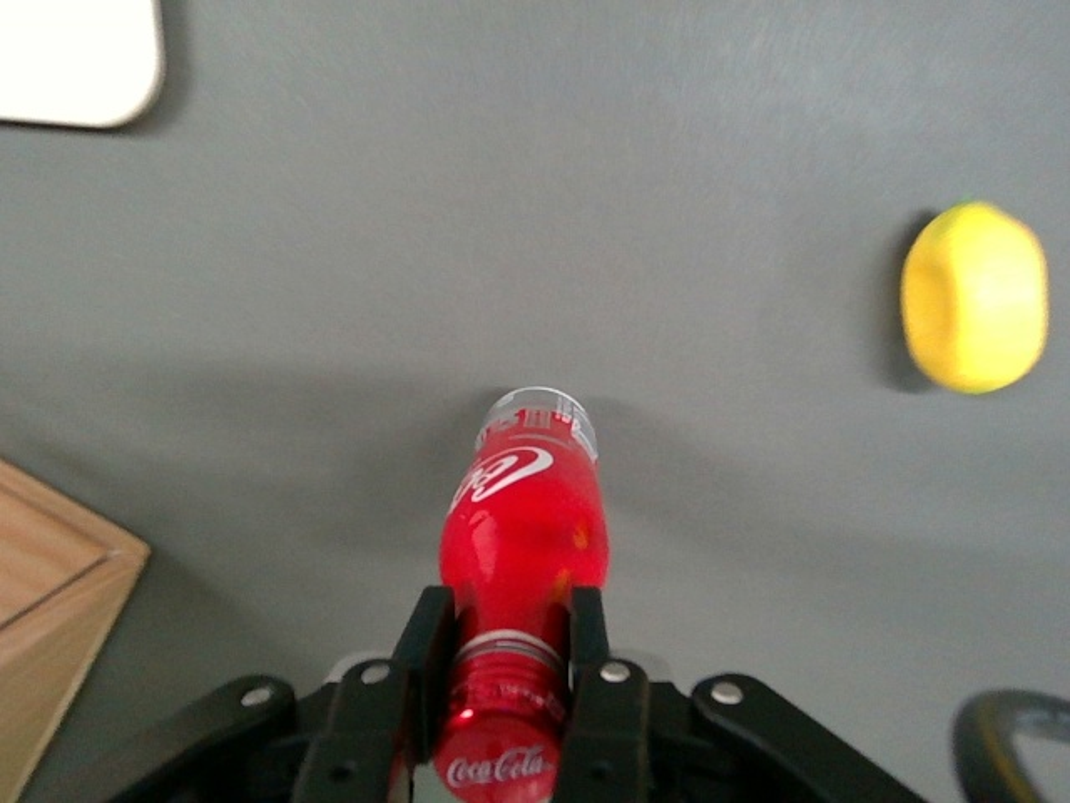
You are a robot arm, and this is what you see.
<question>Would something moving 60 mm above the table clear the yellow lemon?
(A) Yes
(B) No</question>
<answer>A</answer>
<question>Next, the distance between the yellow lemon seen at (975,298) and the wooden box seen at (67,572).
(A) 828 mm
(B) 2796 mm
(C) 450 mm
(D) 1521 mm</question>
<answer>C</answer>
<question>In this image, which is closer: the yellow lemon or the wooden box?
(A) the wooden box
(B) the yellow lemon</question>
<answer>B</answer>
